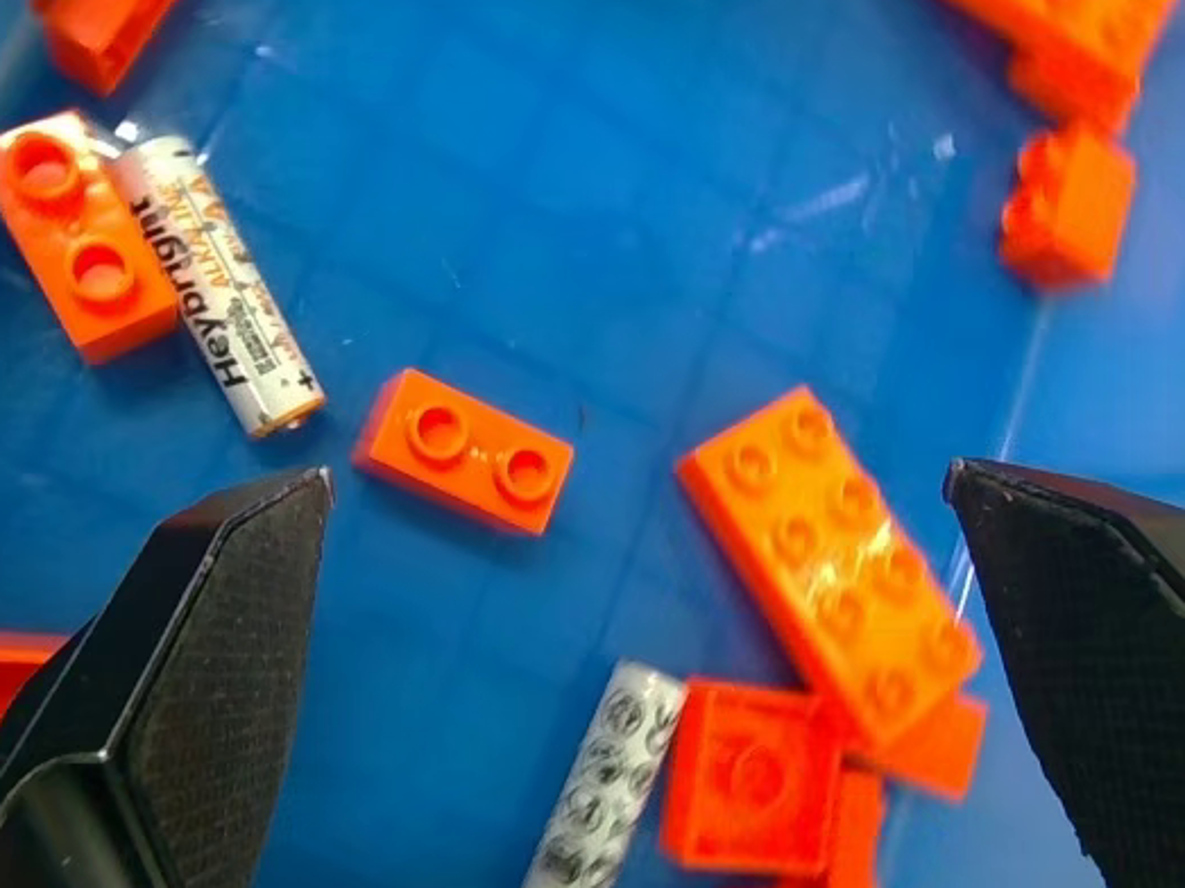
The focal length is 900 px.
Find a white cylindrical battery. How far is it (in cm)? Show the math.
Pixel: (583, 850)
Edge pixels: (562, 793), (635, 822)
Size in the image = sqrt((635 - 562)**2 + (822 - 793)**2) = 79 px
Actual size ~ 1.3 cm
Distance from the camera = focal length * actual size / size in the image = 900 * 1.3 / 79 = 14.8 cm
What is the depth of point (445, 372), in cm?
15.7
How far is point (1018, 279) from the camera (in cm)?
21.3
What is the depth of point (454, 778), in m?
0.15
